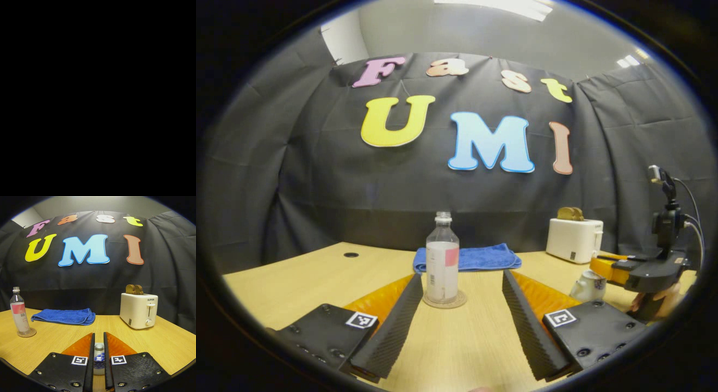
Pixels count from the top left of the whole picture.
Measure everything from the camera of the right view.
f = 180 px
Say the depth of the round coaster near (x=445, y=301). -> 27.5 centimeters.
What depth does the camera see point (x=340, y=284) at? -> 28.7 centimeters.
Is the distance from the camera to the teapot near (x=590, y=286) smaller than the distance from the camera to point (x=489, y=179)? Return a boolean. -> True
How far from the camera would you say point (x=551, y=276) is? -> 38.1 centimeters.
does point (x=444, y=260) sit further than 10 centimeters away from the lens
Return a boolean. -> True
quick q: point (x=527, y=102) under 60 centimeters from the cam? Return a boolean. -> False
